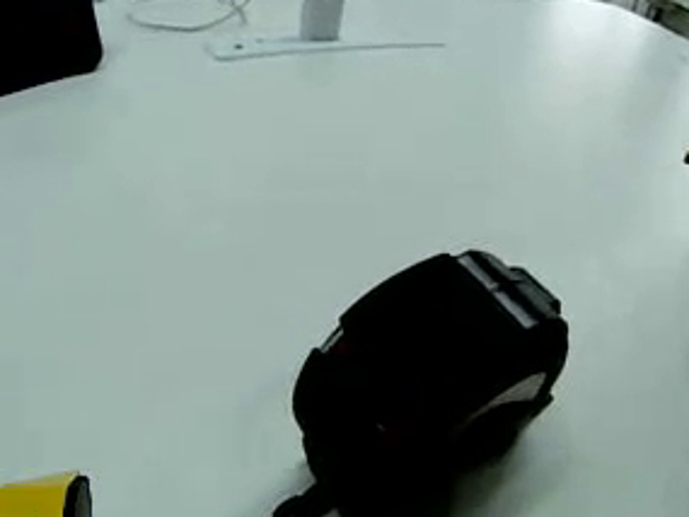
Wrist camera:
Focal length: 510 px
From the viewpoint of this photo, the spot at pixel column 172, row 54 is 465 mm away.
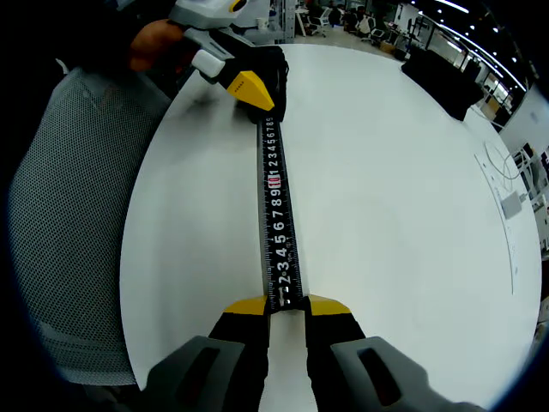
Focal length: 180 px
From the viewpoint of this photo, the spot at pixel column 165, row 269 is 134 mm away.
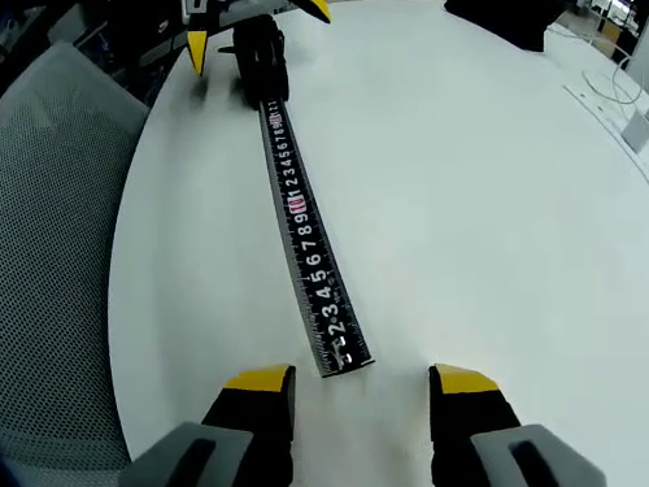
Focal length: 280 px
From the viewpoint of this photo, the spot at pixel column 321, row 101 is 241 mm away.
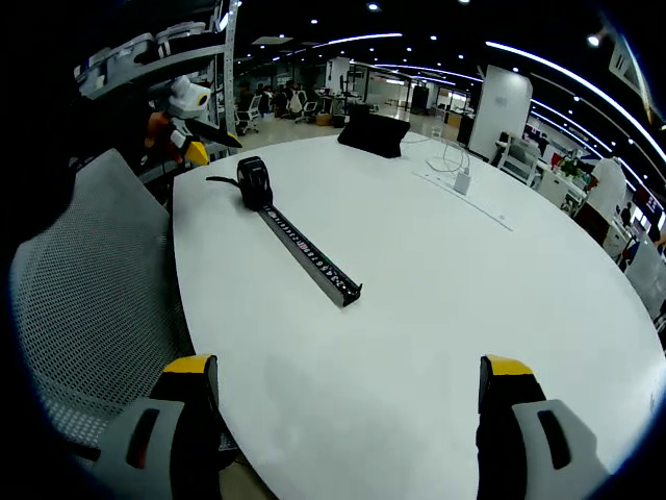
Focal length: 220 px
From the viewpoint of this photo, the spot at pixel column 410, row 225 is 372 mm away.
